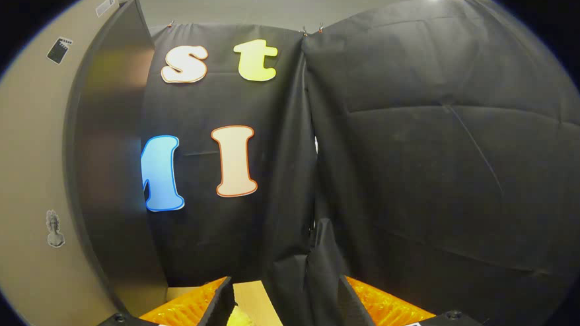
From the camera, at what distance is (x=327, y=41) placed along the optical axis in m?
0.77

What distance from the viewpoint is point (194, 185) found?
2.452 ft

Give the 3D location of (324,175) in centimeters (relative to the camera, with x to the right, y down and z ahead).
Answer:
(13.6, 5.6, 82.9)

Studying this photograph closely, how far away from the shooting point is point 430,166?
443 millimetres

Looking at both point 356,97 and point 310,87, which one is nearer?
point 356,97

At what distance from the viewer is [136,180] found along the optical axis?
0.42 metres

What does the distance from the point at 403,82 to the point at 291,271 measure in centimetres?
94.8

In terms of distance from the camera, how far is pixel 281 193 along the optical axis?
0.89 meters

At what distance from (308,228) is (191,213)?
50.1 centimetres

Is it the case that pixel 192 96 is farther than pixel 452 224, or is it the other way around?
pixel 192 96

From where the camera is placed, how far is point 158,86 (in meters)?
0.66

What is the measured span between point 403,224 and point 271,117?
26.95 inches

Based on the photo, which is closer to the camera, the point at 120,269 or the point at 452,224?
the point at 120,269

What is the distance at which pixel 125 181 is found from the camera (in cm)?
34.7

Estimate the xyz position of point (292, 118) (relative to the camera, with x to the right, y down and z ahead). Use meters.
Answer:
(0.014, -0.221, 0.898)

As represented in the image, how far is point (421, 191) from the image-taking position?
0.46 m

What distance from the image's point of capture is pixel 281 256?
34.07 inches

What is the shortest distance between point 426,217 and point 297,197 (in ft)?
1.75

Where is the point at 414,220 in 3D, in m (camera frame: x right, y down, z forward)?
(0.334, 0.159, 0.471)

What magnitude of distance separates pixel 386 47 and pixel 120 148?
2.567 ft

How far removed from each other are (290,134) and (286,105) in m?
0.15

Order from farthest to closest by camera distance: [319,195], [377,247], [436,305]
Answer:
[319,195]
[377,247]
[436,305]

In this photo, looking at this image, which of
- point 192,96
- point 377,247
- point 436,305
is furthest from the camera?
point 192,96
